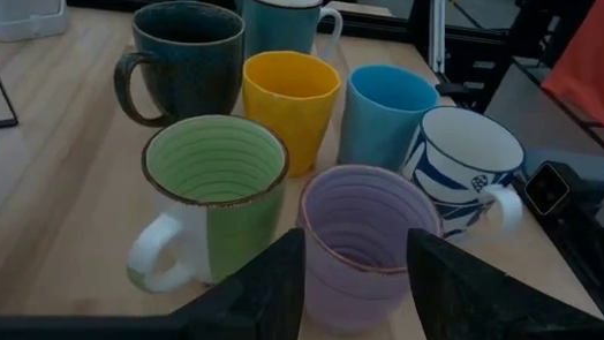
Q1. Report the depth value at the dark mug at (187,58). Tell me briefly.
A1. The camera is 32.7 cm from the dark mug at (187,58).

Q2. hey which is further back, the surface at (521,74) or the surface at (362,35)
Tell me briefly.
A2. The surface at (521,74).

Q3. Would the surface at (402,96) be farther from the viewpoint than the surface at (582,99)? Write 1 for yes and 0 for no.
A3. 0

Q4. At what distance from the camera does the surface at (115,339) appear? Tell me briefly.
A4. 3.5 cm, roughly.

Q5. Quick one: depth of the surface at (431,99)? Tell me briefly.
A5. About 35.5 cm.

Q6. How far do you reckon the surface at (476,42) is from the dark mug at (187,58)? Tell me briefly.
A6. Somewhere around 60.6 cm.

